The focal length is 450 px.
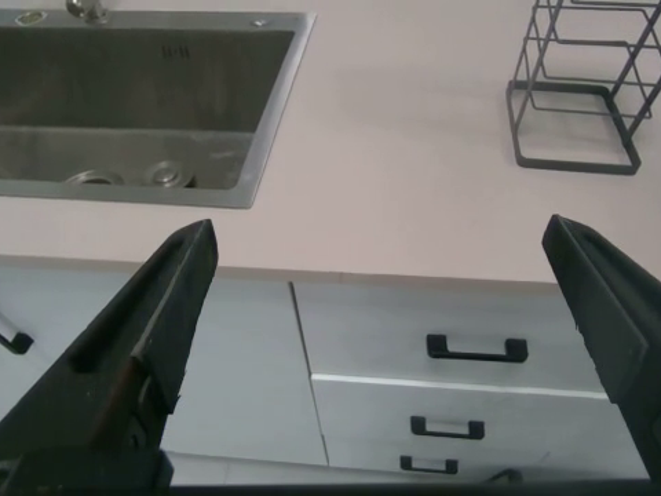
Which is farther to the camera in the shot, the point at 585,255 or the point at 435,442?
the point at 435,442

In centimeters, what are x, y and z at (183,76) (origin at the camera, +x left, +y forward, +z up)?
(23.3, 72.2, 27.2)

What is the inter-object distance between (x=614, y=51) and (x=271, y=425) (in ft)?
2.416

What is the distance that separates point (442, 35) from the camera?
1.999ft

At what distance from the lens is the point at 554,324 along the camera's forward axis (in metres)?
0.411

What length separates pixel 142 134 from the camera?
789 millimetres

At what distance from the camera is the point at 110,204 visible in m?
0.407

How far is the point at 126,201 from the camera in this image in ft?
1.336

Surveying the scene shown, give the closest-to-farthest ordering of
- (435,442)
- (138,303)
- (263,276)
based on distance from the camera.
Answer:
(138,303)
(263,276)
(435,442)

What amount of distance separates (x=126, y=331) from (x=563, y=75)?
0.612 metres

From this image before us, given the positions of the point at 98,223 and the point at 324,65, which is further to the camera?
the point at 324,65

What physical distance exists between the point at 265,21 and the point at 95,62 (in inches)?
11.20

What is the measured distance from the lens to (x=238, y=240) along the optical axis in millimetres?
371

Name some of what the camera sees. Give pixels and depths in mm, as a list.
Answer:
- drawers [475,407]: 587 mm

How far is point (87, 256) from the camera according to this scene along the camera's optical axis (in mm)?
367

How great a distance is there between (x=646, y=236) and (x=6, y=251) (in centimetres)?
53.6

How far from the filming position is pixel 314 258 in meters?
0.354

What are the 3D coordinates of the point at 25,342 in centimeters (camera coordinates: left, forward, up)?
(34.7, 51.7, -10.8)
